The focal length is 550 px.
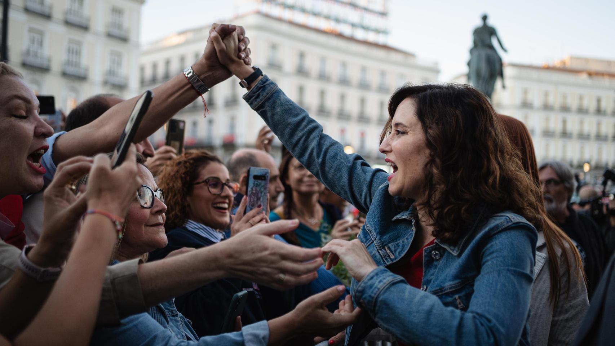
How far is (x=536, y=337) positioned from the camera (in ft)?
8.38

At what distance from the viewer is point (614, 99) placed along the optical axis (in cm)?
5122

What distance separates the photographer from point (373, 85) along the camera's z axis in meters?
44.2

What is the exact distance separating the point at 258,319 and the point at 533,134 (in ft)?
166

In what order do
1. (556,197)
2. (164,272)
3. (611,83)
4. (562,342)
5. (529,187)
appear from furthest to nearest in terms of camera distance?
(611,83)
(556,197)
(562,342)
(529,187)
(164,272)

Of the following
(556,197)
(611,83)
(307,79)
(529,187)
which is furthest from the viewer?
(611,83)

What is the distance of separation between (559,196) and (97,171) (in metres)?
3.84

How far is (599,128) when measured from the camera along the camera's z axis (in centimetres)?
5209

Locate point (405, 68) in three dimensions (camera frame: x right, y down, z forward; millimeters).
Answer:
(8182, -8722, 45406)

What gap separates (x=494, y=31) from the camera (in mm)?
10594

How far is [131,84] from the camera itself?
31.7 metres

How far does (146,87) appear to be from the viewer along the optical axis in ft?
151

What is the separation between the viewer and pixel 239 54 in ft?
8.15

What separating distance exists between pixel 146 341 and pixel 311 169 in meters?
1.07

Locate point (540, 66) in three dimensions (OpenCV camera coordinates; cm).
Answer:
(2157, -984, 5053)

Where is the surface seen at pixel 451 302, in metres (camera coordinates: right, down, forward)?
(0.48, 0.44, 1.83)

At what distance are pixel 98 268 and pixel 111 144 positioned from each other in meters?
1.10

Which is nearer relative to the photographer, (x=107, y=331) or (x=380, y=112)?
(x=107, y=331)

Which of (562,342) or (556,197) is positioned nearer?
(562,342)

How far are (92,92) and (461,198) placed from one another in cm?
3113

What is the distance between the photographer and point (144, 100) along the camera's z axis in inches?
59.0

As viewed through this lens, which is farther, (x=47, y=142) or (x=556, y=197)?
(x=556, y=197)

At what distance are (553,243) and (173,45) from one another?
142ft
